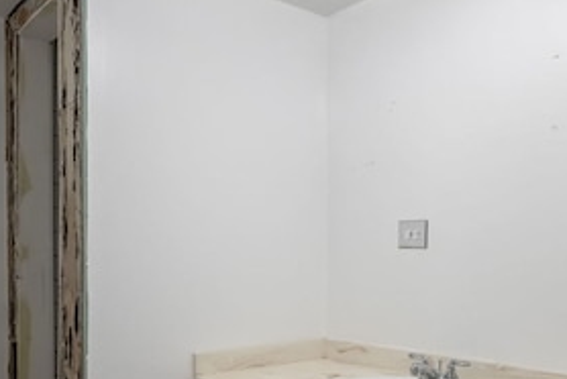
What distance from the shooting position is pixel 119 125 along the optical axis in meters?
2.14

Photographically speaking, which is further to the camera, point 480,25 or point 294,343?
point 294,343

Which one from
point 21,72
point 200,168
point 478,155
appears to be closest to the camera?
point 478,155

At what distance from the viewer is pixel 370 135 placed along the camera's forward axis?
92.5 inches

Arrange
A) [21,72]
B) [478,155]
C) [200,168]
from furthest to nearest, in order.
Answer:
[21,72] > [200,168] > [478,155]

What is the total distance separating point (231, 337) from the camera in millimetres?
2261

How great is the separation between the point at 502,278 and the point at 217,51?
1.33 metres

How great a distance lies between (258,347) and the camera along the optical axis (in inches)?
89.7

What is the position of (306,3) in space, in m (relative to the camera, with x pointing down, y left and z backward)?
(-0.72, -0.12, -2.54)

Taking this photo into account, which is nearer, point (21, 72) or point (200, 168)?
point (200, 168)

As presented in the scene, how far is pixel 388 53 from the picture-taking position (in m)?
2.31

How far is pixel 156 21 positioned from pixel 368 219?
100 cm

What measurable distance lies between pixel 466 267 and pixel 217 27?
4.16 feet

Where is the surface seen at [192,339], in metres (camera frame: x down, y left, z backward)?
(0.54, 0.31, -2.18)

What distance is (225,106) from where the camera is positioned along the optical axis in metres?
2.36

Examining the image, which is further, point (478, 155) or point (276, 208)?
point (276, 208)

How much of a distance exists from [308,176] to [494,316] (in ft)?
3.38

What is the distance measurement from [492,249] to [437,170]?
366 mm

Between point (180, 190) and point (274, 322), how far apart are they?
62 centimetres

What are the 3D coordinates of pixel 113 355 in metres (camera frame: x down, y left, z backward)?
(0.55, 0.54, -2.03)

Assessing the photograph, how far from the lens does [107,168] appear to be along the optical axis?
6.87ft

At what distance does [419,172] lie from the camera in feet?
6.90

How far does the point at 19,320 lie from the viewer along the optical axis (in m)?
2.67
